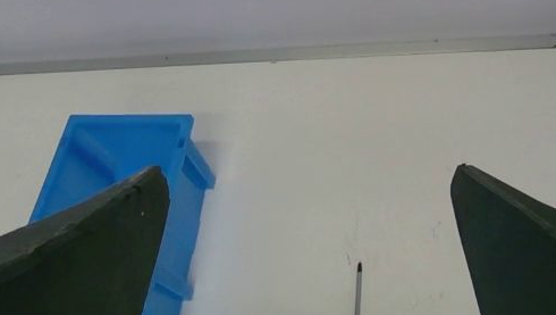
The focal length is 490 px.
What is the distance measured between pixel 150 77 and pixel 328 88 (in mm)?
269

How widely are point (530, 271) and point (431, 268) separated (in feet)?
1.533

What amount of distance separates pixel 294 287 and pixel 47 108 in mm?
462

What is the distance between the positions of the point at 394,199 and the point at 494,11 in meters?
0.289

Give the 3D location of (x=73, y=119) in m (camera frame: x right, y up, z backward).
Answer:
(-0.235, 0.045, -0.580)

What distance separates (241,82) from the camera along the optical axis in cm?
69.9

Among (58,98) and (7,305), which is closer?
(7,305)

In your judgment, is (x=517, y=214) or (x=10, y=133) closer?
(x=517, y=214)

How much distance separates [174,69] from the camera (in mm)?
733

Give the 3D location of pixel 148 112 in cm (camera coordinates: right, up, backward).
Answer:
(-18.3, 6.6, -70.7)

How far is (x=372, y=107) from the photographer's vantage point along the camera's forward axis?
25.27 inches

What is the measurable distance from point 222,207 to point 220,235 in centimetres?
3.6

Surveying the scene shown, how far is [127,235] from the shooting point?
0.393 feet

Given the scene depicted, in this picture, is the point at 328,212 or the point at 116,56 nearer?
the point at 328,212

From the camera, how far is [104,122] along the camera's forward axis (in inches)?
22.49

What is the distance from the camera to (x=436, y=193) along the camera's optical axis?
0.573 m

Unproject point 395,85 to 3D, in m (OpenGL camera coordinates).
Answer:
(0.161, 0.098, -0.651)

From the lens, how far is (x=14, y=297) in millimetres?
78

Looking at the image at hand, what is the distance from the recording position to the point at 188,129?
0.546 meters

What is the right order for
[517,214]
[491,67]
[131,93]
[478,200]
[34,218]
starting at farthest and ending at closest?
[131,93] → [491,67] → [34,218] → [478,200] → [517,214]

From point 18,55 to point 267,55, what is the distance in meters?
0.399

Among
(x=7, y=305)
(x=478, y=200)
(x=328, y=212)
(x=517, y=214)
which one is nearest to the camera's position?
(x=7, y=305)

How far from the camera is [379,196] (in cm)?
58.6
